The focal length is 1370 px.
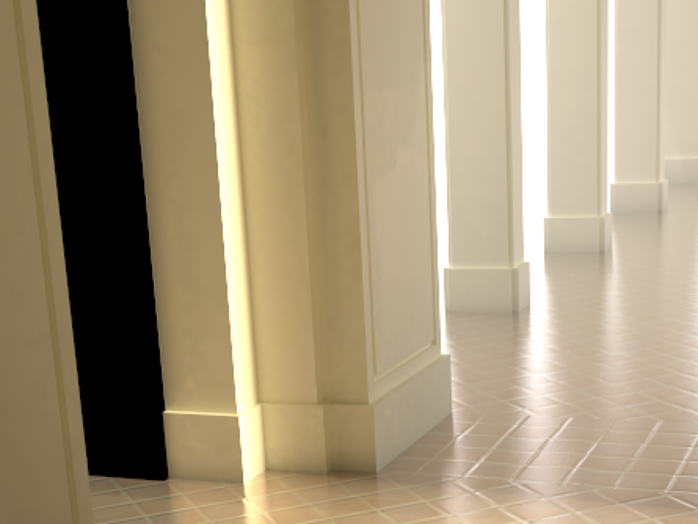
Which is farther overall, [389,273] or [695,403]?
[695,403]

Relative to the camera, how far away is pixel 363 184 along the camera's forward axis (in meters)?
8.31

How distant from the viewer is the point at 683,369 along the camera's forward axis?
1069cm

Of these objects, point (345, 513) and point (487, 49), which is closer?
point (345, 513)

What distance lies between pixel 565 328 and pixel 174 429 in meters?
5.08

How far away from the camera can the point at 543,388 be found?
10.3 metres

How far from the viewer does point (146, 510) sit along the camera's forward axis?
25.9ft

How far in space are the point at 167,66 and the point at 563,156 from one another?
953 cm

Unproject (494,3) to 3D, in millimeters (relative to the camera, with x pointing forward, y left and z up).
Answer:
(13086, -1309, 2303)

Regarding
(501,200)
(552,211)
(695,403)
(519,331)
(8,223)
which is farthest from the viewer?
(552,211)

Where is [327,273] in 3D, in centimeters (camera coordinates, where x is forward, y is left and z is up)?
(839, 13, -8)

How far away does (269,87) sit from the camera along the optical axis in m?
8.24

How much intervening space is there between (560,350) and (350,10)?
14.7ft

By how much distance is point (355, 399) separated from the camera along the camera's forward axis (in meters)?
8.45

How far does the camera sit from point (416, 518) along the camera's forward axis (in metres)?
7.52

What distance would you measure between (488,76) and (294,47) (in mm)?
5328

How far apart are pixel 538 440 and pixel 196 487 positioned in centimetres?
227

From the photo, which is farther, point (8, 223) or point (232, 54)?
point (232, 54)

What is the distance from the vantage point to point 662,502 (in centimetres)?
758

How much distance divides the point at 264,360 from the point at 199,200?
1.08 m

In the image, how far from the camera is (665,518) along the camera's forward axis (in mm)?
7321

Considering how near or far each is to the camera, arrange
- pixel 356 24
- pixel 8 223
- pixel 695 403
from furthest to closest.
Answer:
1. pixel 695 403
2. pixel 356 24
3. pixel 8 223

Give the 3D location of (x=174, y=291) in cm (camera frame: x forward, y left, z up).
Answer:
(835, 106, -18)
